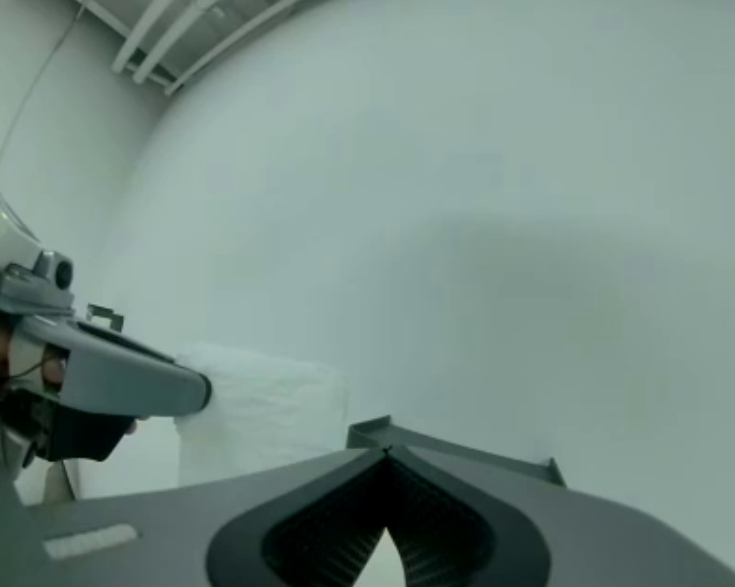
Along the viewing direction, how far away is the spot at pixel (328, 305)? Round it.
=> 15 in
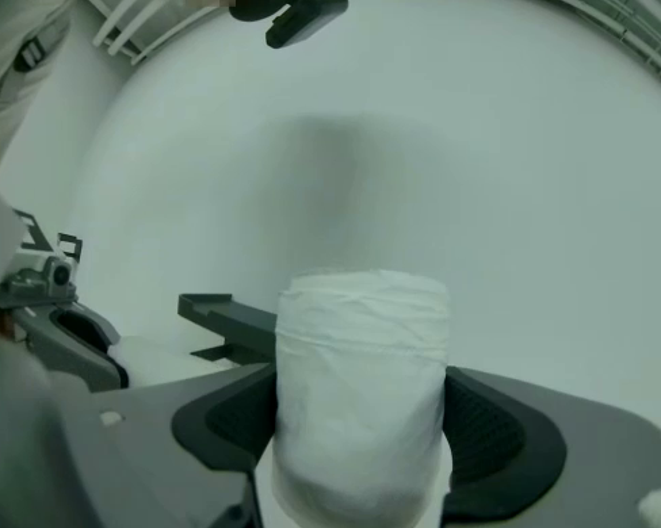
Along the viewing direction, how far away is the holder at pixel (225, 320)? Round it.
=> 7 in
